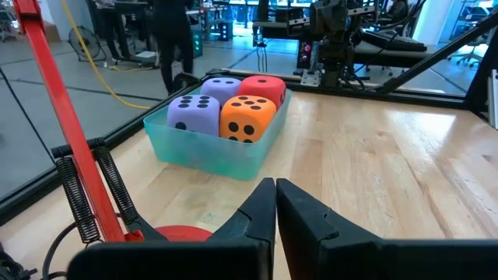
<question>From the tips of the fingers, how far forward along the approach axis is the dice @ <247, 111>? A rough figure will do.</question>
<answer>27 cm</answer>
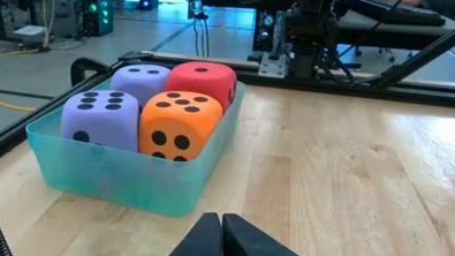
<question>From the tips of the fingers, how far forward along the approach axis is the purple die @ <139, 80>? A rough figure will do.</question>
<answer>38 cm</answer>
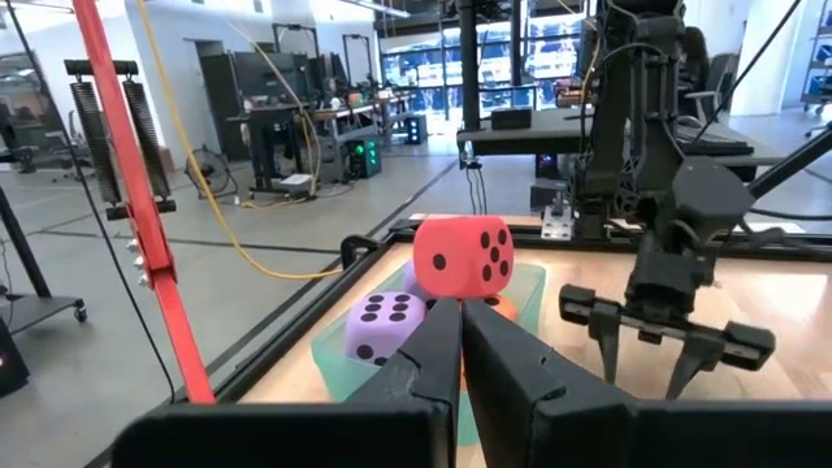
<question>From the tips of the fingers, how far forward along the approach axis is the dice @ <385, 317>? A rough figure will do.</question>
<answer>27 cm</answer>
